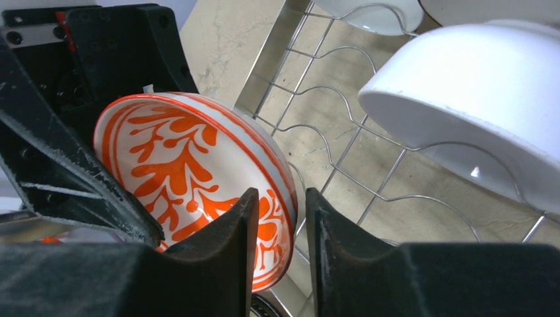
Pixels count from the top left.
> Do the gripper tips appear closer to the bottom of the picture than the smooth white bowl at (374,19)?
yes
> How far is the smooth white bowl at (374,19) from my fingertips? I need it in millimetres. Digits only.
192
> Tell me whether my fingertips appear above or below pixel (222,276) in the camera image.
above
